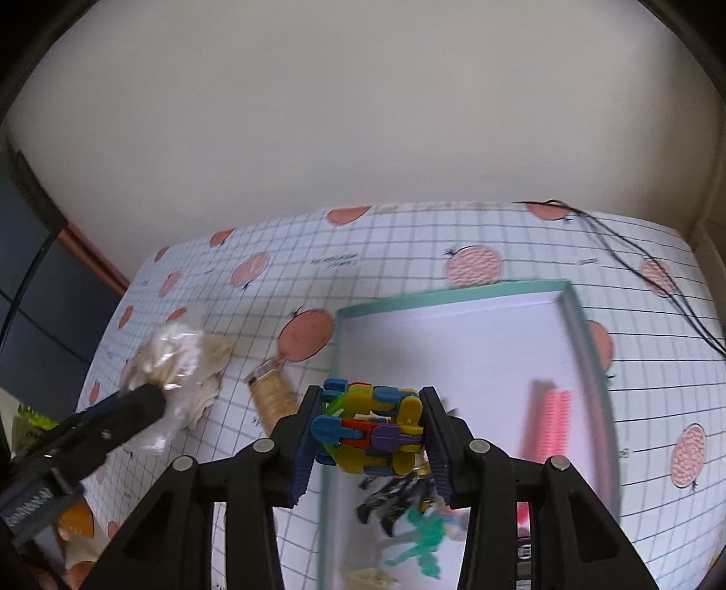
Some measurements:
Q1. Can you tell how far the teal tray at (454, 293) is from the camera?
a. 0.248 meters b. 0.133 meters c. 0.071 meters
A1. a. 0.248 meters

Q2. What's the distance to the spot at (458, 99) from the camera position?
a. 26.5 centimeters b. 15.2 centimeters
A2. a. 26.5 centimeters

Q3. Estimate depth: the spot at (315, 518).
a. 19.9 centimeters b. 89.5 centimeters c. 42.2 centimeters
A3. a. 19.9 centimeters

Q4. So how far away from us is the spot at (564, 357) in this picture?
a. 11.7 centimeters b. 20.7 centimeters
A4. b. 20.7 centimeters

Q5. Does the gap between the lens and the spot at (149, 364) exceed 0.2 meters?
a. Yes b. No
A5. b. No

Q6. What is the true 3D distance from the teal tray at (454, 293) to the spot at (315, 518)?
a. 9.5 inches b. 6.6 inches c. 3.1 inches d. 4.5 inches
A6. a. 9.5 inches

